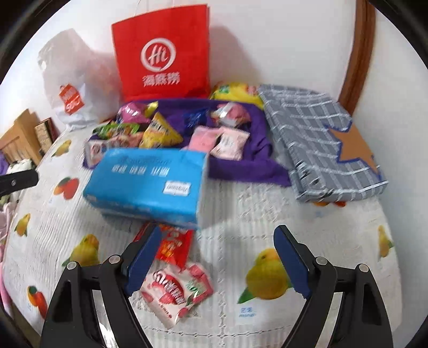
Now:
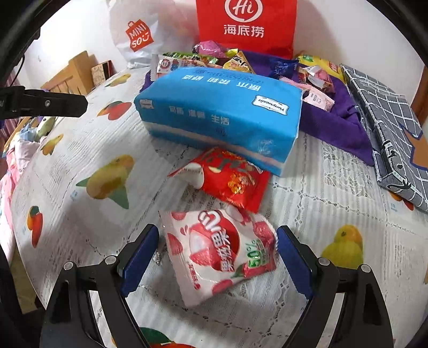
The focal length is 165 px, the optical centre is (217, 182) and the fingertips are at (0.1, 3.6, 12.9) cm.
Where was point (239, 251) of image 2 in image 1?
[184, 289]
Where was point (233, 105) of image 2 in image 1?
[150, 197]
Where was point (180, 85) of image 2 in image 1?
[111, 178]
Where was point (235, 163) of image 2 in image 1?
[165, 234]
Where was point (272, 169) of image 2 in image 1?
[193, 228]
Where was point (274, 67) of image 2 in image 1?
[187, 121]
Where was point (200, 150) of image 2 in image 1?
[141, 223]
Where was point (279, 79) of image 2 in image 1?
[191, 136]
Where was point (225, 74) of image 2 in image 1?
[142, 159]
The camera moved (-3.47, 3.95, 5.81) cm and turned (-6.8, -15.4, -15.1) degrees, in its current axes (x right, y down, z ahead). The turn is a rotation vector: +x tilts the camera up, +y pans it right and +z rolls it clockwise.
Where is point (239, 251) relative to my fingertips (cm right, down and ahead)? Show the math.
Match in image 1: (184, 289)
Lens distortion: too large to triangulate
Depth by eye ≈ 9.3 cm
Right of the camera ≈ 1.3 cm
Down from the camera ≈ 4.1 cm
From the fingertips = (right, down, depth) - fingertips = (1.3, 4.1, 9.3) - (0.1, 3.6, 12.9) = (1.2, 0.5, -3.6) cm
Between the fingers? maybe
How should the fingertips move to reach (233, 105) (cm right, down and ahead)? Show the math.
Match in image 1: (150, 197)
Lens distortion: too large to triangulate
Depth by eye ≈ 11.2 cm
Right of the camera ≈ 1.2 cm
Down from the camera ≈ -5.7 cm
From the fingertips = (right, down, depth) - fingertips = (1.2, -5.7, 11.2) - (0.1, 3.6, 12.9) = (1.1, -9.3, -1.7) cm
Between the fingers? no
